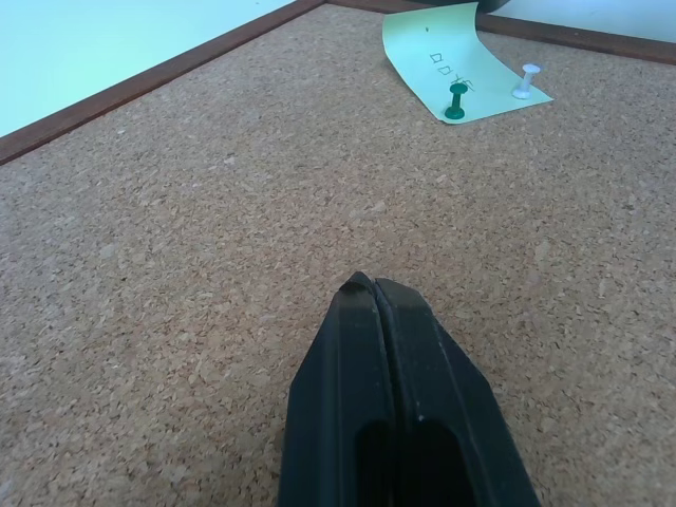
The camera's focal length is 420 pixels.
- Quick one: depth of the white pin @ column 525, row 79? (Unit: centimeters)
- 17 cm
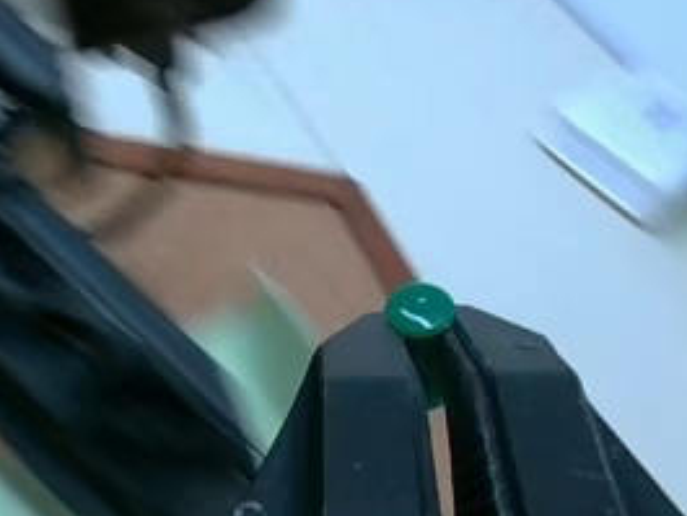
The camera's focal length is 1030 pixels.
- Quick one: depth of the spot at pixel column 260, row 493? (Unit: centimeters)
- 7 cm
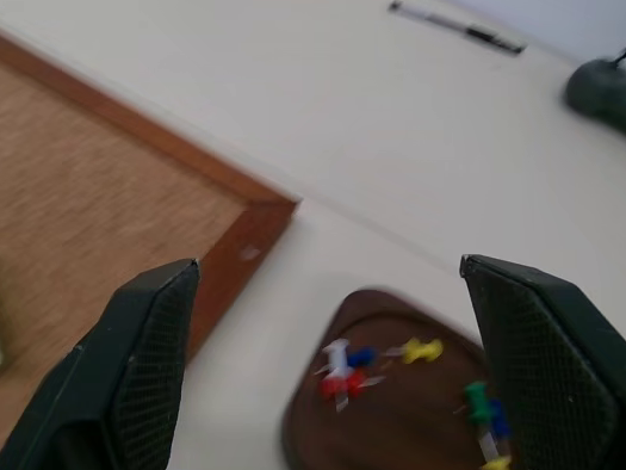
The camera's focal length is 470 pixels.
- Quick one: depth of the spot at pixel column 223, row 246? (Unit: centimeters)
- 19 cm
